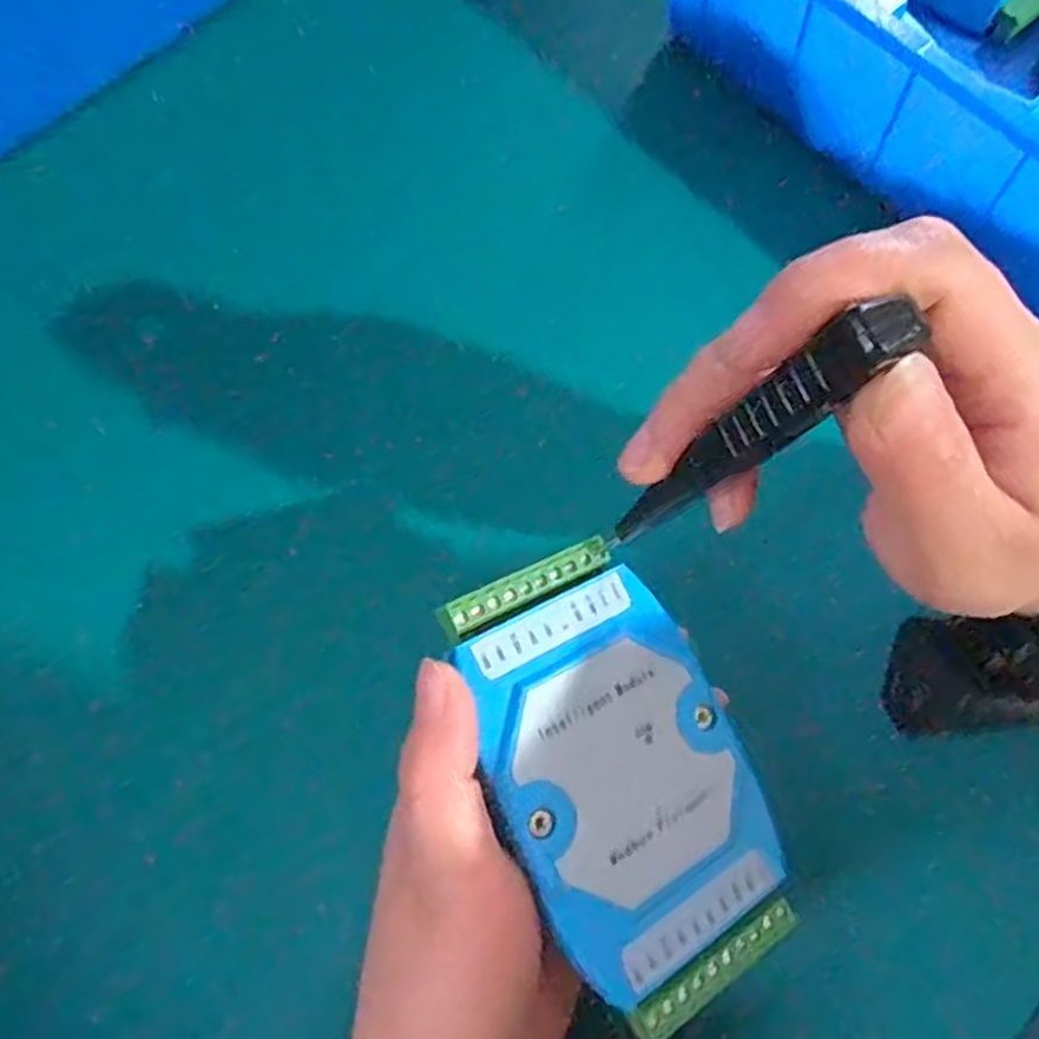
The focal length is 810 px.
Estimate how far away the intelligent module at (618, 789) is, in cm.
23.3
